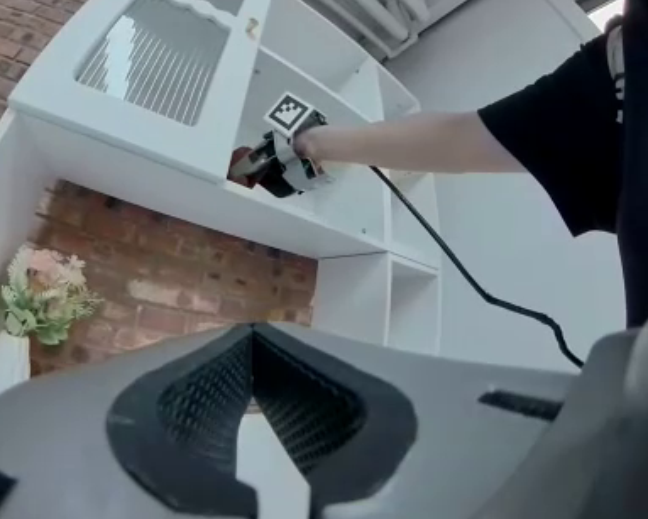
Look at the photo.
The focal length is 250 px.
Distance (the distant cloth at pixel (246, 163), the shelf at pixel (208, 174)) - 12.7 cm
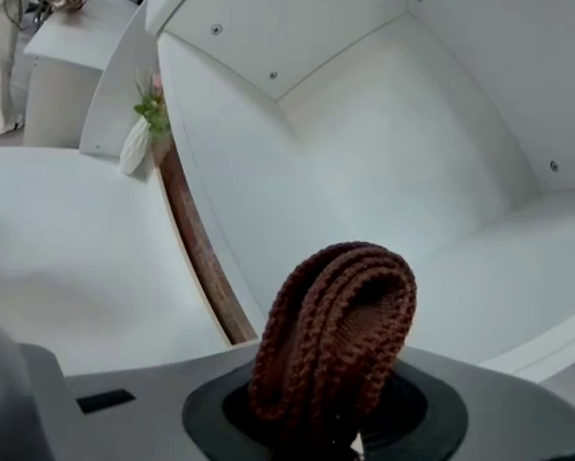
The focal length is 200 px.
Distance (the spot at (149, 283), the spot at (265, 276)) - 54.0 cm
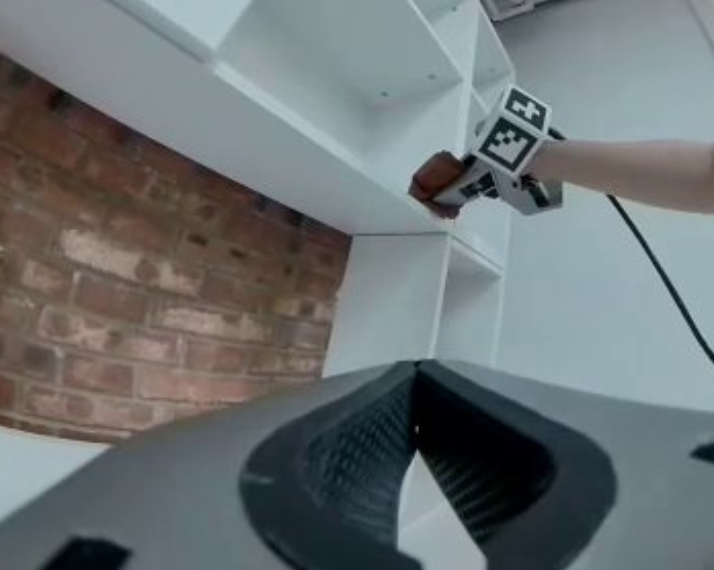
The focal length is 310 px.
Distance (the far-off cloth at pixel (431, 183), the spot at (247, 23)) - 43.5 cm
